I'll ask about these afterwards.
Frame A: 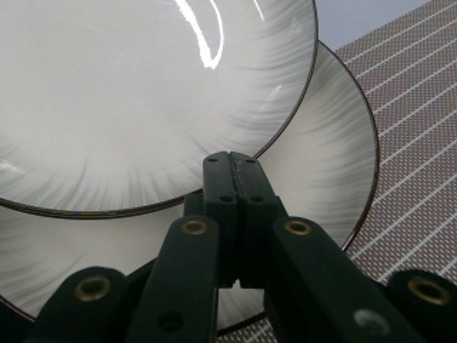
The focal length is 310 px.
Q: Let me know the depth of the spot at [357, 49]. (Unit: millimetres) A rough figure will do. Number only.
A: 211
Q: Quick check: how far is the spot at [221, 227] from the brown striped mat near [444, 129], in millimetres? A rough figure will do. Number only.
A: 162
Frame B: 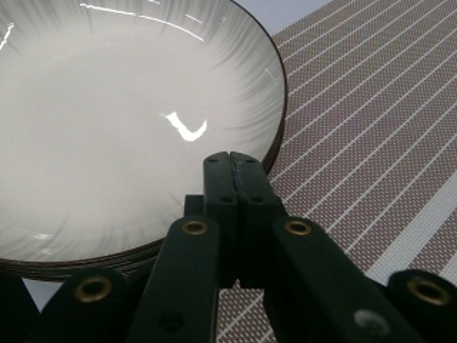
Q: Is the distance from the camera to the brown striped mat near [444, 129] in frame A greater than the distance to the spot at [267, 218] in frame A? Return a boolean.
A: true
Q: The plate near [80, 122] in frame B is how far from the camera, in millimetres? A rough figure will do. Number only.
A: 175
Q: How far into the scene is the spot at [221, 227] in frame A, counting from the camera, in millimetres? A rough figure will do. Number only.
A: 79
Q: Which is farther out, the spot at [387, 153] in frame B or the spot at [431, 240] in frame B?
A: spot at [387, 153] in frame B
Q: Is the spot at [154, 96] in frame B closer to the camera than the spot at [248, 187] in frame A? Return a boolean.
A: false
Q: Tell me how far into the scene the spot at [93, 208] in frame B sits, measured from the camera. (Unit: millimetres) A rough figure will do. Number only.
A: 152
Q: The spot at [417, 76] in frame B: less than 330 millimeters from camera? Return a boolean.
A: true
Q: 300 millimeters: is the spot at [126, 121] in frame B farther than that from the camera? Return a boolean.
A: false
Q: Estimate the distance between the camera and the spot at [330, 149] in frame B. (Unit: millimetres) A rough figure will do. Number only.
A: 186
